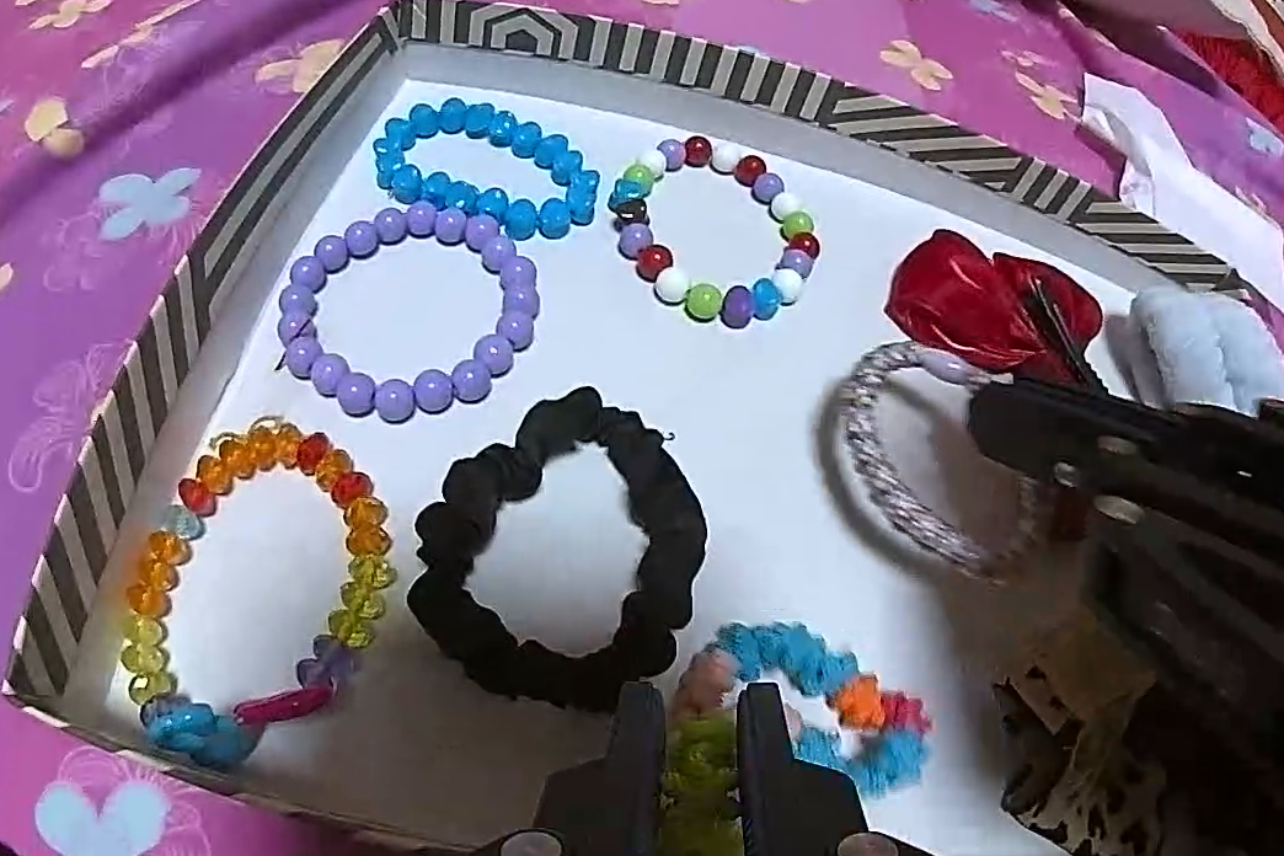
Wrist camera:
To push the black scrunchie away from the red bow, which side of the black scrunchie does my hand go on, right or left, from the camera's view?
Right
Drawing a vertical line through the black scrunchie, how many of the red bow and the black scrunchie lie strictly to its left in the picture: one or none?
None
